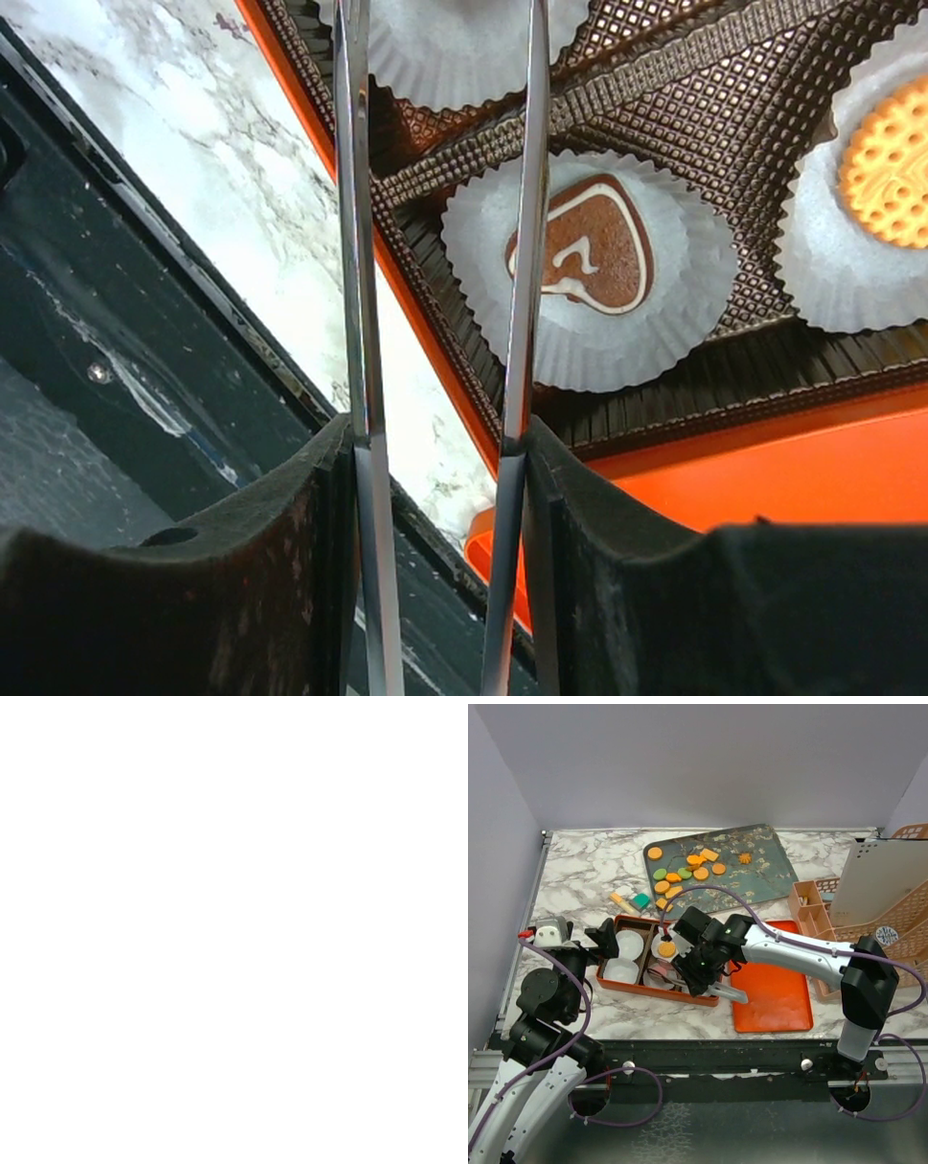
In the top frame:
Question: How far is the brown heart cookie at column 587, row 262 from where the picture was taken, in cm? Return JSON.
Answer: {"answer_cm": 19.1}

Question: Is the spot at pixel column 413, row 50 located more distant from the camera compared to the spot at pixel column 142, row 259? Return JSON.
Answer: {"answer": false}

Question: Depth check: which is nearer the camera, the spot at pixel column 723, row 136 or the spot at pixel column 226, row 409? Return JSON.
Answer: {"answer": "spot at pixel column 723, row 136"}

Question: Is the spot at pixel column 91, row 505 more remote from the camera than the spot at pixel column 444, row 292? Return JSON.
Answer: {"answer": true}

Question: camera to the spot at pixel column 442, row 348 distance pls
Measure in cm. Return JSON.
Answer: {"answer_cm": 18.1}

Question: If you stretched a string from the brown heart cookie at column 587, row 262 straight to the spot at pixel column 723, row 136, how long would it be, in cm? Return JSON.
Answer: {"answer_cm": 5.5}

